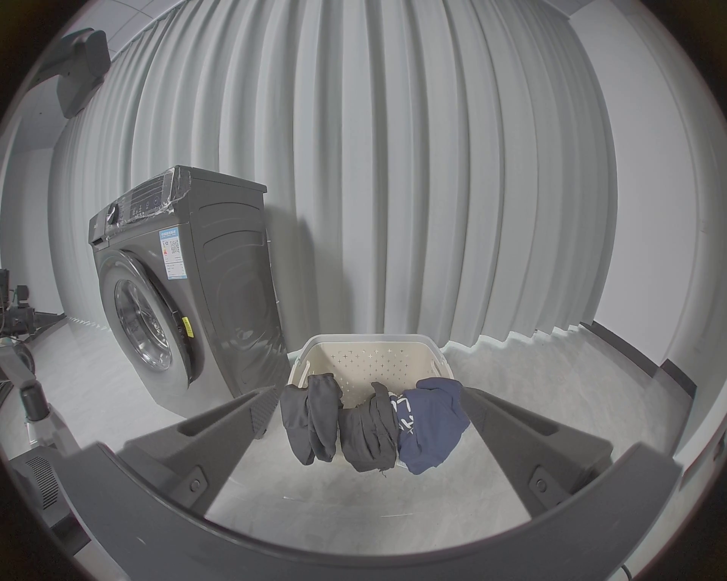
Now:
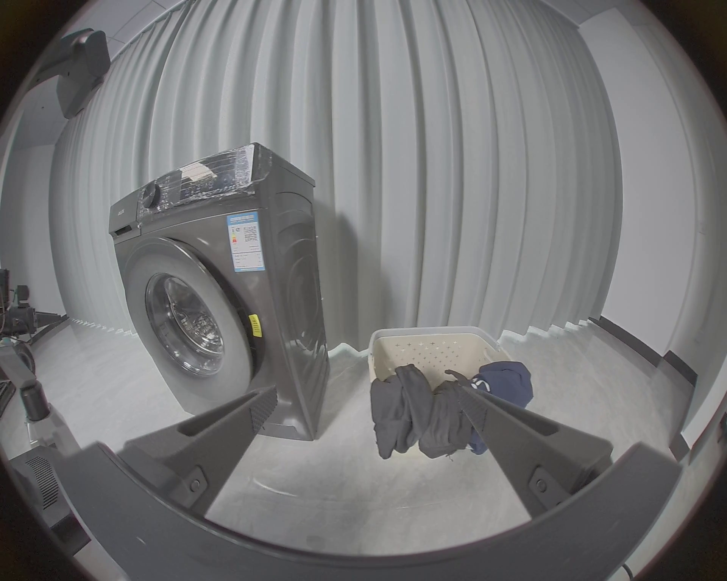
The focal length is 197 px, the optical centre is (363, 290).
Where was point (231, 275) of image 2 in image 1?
[166, 283]
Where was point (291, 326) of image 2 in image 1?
[221, 328]
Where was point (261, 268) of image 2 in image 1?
[184, 276]
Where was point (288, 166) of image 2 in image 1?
[222, 178]
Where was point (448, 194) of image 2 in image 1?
[409, 192]
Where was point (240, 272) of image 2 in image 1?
[171, 280]
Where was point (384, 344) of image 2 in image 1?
[324, 349]
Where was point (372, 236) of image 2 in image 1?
[330, 238]
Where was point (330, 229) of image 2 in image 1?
[290, 232]
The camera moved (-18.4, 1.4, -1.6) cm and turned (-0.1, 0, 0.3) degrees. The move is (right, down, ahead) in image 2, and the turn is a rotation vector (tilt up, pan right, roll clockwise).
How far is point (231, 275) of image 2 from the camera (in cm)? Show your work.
Same point in image 1: (166, 283)
Lens distortion: too large to triangulate
Estimated depth ≈ 34.5 cm
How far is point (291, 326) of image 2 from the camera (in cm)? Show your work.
Same point in image 1: (221, 328)
Lens distortion: too large to triangulate
Estimated depth ≈ 44.8 cm
